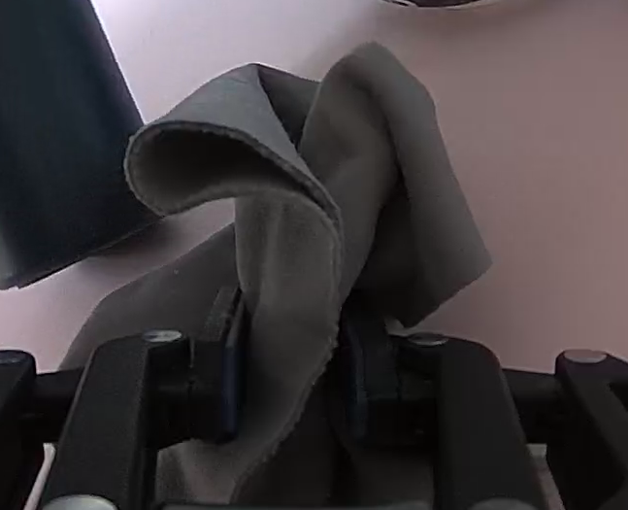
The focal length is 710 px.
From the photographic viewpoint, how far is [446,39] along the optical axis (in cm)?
23.9

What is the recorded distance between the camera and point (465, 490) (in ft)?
0.210

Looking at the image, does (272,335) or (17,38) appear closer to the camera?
(272,335)

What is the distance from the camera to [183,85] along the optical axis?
11.77 inches

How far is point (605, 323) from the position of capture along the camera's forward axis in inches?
5.73

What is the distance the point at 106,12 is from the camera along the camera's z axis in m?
0.411

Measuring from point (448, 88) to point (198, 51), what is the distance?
0.460ft

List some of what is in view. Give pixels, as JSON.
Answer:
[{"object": "crumpled grey cloth", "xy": [333, 168]}]

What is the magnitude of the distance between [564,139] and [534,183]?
0.016m

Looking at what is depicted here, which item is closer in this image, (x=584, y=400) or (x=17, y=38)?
(x=584, y=400)

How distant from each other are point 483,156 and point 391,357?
0.361 feet

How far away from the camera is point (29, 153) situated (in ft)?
0.563

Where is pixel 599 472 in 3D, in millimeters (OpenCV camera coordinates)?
(30, 24, 70)

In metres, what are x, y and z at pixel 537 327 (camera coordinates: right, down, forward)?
(0.049, 0.017, 0.153)

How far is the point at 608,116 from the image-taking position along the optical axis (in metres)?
0.182

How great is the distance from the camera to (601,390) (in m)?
0.080
